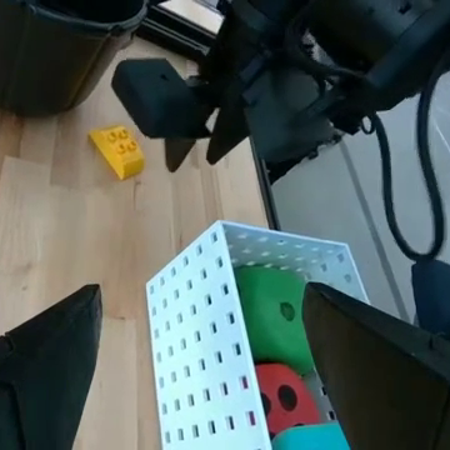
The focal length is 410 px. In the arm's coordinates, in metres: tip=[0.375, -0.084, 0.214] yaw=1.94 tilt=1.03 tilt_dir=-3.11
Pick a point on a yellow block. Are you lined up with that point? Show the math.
Yellow block: pixel (119, 151)
Going straight down, the gripper lands at: (24, 421)
Error right in the picture ≈ 0.043 m
Error up in the picture ≈ 0.258 m
Picture right, in the arm's axes = (cos(yaw), sin(yaw)) = (cos(1.94), sin(1.94)) = (-0.361, 0.933)
Picture up, in the arm's axes = (-sin(yaw), cos(yaw)) = (-0.933, -0.361)
Move = error right × picture right + error up × picture up = 0.043 × (-0.361, 0.933) + 0.258 × (-0.933, -0.361) = (-0.256, -0.053) m
Goal = tip + move = (0.375, -0.084) + (-0.256, -0.053) = (0.119, -0.137) m
Distance to move = √((-0.256)² + (-0.053)²) = 0.261 m
Lined up (within 0.02 m)? 0.261 ≥ 0.02, so no
